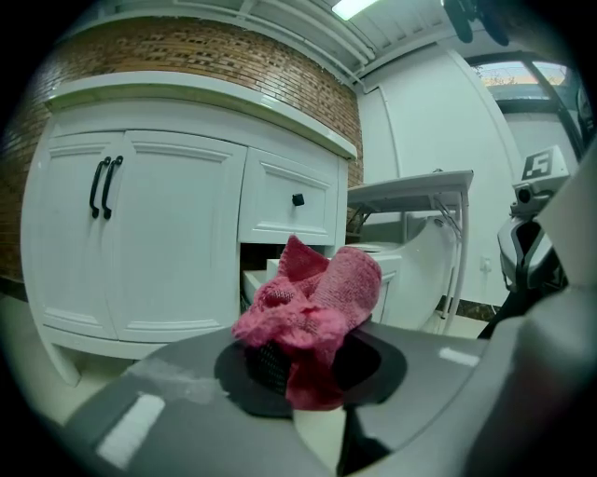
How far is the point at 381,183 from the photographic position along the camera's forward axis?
1.929ft

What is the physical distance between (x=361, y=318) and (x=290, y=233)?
295 mm

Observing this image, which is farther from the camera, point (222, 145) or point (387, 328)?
point (222, 145)

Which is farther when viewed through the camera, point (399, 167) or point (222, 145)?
point (399, 167)

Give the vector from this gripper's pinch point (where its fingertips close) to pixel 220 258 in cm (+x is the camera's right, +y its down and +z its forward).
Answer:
(-17.6, -1.8, 15.9)

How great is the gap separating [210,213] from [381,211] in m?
1.112

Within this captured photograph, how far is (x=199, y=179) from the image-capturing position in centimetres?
23.5

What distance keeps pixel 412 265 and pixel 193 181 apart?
32.04 inches

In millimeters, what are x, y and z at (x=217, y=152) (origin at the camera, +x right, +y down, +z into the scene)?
(-178, -191, 246)

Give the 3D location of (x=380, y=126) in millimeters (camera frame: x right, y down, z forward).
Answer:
(848, -1247, 1149)

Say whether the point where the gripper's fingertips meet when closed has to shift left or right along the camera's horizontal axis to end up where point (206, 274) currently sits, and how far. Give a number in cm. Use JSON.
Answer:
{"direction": "left", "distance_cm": 20.2}

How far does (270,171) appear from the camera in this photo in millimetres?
314

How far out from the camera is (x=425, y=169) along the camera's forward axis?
2.781 ft

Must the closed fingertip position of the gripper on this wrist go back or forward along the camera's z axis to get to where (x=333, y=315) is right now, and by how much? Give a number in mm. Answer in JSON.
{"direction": "back", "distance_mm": 43}

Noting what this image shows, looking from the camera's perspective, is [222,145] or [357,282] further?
[222,145]

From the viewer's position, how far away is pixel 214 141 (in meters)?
0.238

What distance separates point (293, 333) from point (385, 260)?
0.694 ft

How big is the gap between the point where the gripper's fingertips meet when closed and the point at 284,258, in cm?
4.5

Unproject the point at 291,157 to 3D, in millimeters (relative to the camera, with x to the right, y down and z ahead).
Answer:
(-26, -224, 344)

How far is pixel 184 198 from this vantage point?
223 mm

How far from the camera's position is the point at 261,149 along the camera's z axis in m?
0.298

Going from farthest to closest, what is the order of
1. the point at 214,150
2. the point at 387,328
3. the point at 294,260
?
1. the point at 214,150
2. the point at 294,260
3. the point at 387,328

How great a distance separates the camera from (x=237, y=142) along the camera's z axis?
0.266m

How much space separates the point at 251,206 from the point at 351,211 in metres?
1.101

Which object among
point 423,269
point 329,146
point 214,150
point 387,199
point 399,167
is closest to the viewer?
point 214,150

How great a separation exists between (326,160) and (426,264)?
606mm

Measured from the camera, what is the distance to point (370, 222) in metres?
1.246
